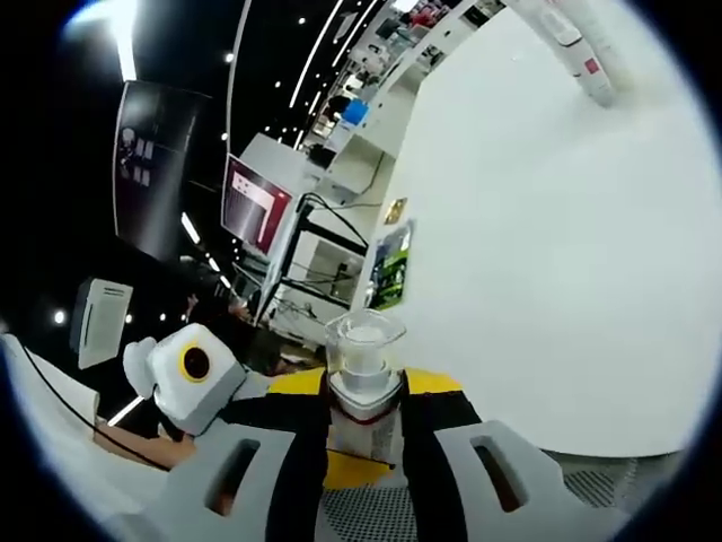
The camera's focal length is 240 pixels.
Query: Tell me which of pixel (334,181) and pixel (319,131) is more distant from the lens.
Result: Pixel (319,131)
Query: Depth to pixel (524,361), please.
Result: Approx. 0.15 m
Query: Tell me if pixel (267,128) is farther away than pixel (408,382). Answer yes or no.
Result: Yes
Query: Pixel (280,178): more than 2 m from the lens or not? Answer yes or no.
Result: Yes
Query: Can you estimate how far pixel (414,383) is from pixel (267,128)?
Result: Approx. 5.73 m
Query: What distance separates pixel (414,383) from the camera?
Result: Approx. 0.09 m
